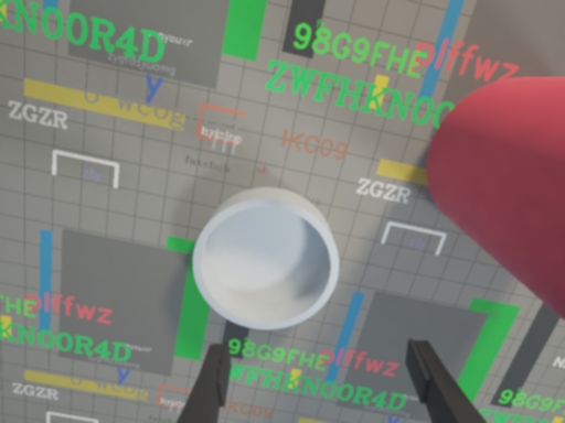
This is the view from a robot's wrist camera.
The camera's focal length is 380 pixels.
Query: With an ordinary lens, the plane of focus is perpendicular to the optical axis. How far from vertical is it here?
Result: ~71°
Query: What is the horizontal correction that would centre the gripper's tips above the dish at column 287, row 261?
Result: ~0.9 in
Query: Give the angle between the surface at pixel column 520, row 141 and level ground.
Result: ~90°
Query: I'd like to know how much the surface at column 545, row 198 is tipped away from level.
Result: ~90°
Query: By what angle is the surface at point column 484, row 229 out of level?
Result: ~90°
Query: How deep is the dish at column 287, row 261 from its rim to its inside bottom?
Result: ~0.8 in
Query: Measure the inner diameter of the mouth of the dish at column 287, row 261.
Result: ~2.7 in
